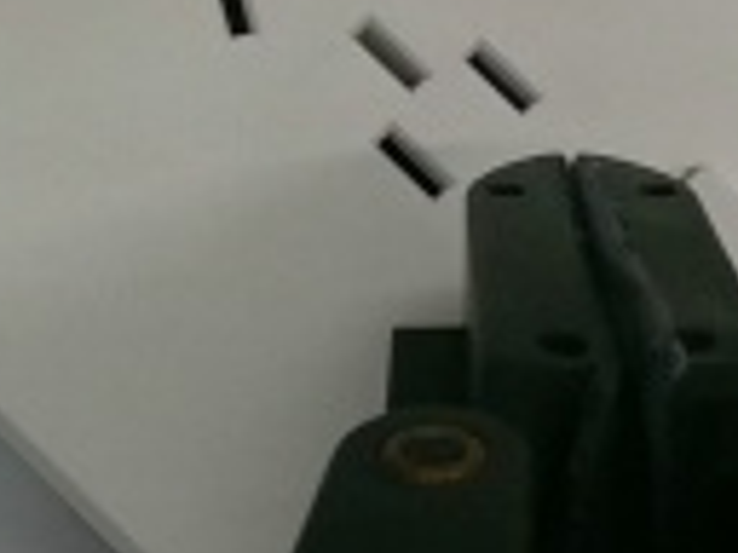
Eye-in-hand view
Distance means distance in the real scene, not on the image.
how far the spot at pixel column 31, row 532 from the spot at pixel column 516, row 475
0.074 metres
depth from camera for the spot at pixel column 31, row 532
0.130 metres
The spot at pixel column 49, row 504 or the spot at pixel column 475, row 250: which one is farther away from the camera?
The spot at pixel column 49, row 504
Could you check which is nearer to the camera, the spot at pixel column 516, row 475 or the spot at pixel column 337, row 25?
The spot at pixel column 516, row 475
depth of the spot at pixel column 516, row 239
0.092 metres
